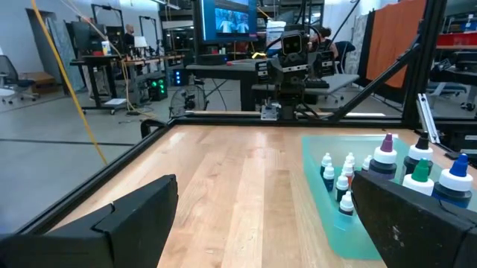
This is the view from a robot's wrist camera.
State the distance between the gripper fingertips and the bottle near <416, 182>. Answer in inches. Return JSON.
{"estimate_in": 9.4}

